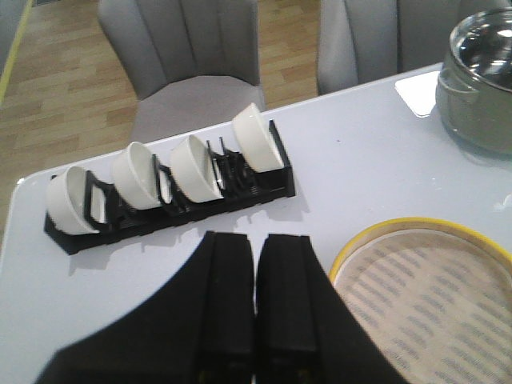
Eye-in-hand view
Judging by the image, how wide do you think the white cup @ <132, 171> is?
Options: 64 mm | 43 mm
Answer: 64 mm
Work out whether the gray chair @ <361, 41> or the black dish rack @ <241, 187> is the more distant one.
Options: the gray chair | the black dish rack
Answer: the gray chair
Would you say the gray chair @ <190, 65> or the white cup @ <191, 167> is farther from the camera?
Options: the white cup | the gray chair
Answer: the gray chair
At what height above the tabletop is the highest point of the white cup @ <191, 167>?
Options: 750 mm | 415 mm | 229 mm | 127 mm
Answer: 127 mm
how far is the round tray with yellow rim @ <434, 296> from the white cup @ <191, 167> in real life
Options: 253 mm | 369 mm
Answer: 369 mm
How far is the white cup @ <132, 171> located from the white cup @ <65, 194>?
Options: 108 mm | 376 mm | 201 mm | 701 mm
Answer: 108 mm
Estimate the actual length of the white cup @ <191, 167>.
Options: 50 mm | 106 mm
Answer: 106 mm
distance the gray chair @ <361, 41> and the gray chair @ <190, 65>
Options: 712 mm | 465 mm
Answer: 712 mm
